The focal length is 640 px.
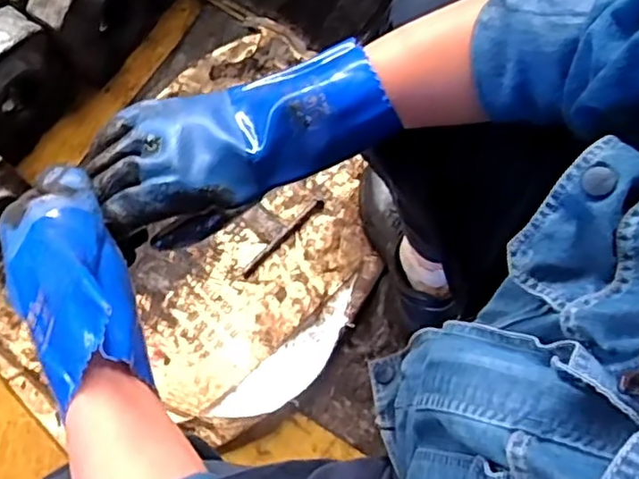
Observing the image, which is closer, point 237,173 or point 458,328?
point 458,328

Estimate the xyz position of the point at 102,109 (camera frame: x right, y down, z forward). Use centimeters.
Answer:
(-31.6, -19.0, 91.0)

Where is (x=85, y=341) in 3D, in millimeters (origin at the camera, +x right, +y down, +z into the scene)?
(-129, 56, 343)

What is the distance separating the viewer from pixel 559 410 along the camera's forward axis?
301 millimetres

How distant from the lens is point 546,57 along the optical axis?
387 millimetres

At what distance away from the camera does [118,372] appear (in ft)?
1.202

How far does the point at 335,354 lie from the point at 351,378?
0.128 ft

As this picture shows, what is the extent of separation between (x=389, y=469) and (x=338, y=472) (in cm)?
4.5

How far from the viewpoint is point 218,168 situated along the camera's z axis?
0.456m

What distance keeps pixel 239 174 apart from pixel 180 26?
0.590 m

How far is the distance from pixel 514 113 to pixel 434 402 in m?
0.200

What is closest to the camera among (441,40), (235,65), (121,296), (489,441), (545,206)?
(489,441)

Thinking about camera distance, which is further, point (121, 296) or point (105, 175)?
point (105, 175)

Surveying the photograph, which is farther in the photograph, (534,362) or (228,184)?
(228,184)

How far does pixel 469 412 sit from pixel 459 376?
0.026m

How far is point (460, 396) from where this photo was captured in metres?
0.346

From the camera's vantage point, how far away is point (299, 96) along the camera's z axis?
1.492ft

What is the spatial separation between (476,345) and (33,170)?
724mm

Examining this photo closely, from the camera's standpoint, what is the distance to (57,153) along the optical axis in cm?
87.9

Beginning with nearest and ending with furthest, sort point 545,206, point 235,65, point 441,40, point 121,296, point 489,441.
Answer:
point 489,441
point 545,206
point 121,296
point 441,40
point 235,65

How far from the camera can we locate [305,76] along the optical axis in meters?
0.468

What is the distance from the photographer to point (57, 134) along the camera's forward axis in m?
0.901

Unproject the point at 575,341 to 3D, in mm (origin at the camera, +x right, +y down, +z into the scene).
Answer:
(123, 49, 315)
